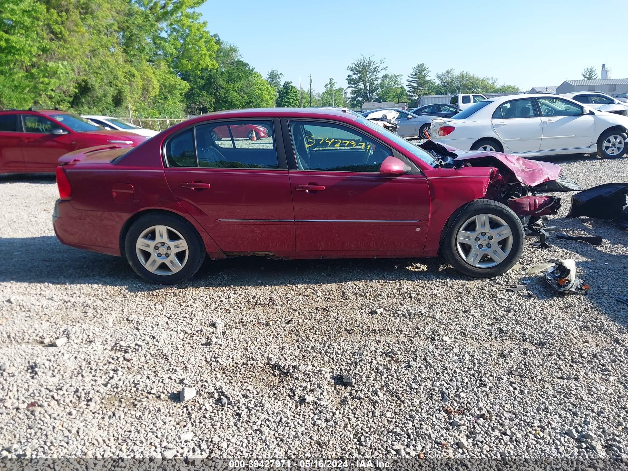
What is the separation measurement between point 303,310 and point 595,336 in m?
2.21

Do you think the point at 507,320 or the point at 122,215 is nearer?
the point at 507,320

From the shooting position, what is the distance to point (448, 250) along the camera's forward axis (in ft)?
15.3

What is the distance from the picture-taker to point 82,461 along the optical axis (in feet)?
8.06

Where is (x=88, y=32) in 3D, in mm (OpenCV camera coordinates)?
(-12696, -11473, 27734)

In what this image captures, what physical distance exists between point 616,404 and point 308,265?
3.08 m

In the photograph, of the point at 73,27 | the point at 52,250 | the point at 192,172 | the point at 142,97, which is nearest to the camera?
the point at 192,172

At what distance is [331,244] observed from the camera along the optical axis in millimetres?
4648

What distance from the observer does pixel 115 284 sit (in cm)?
478

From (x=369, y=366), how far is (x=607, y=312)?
2118mm

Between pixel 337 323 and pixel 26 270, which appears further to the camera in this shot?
pixel 26 270

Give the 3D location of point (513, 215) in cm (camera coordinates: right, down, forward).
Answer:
(187, -19, 461)

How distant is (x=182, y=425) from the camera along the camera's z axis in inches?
107

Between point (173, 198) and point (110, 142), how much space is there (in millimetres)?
7155

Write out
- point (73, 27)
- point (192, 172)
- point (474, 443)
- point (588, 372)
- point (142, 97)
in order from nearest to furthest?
point (474, 443) → point (588, 372) → point (192, 172) → point (73, 27) → point (142, 97)

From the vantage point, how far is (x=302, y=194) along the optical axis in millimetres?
4512

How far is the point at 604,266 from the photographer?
493 centimetres

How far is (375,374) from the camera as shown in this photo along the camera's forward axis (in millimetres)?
3180

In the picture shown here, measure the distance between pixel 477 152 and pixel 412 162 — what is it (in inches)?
59.2

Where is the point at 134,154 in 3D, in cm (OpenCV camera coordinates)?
(-170, -77, 467)

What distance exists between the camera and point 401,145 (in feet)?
15.5

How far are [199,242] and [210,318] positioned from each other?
92cm

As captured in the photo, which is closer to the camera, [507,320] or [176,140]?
[507,320]
